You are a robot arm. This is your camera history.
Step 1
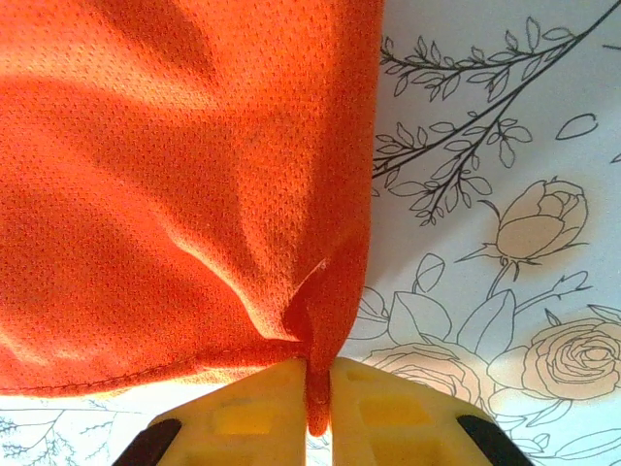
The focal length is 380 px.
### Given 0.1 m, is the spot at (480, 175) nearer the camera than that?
yep

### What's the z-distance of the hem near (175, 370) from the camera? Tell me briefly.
Somewhere near 0.103 m.

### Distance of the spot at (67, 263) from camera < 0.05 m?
nope

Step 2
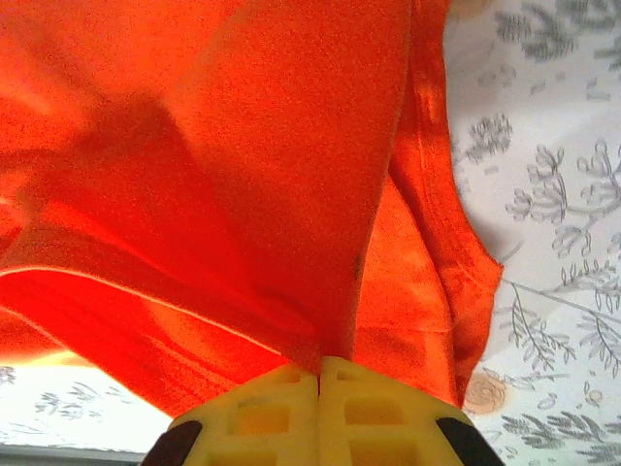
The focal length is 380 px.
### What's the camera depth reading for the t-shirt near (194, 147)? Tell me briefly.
It's roughly 0.160 m from the lens.

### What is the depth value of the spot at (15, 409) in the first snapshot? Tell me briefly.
0.132 m, roughly.

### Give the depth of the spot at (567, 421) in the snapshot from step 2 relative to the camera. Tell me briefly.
Roughly 0.202 m from the viewpoint.

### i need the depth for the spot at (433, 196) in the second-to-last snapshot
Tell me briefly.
Estimated at 0.079 m.

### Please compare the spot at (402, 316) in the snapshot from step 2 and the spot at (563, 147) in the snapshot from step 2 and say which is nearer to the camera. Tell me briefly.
The spot at (563, 147) in the snapshot from step 2.

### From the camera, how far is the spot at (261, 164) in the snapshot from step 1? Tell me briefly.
Somewhere near 0.078 m.

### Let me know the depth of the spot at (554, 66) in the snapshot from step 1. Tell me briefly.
Roughly 0.066 m.

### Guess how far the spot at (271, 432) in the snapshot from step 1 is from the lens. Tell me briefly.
Somewhere near 0.060 m.

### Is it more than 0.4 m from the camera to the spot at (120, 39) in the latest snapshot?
nope

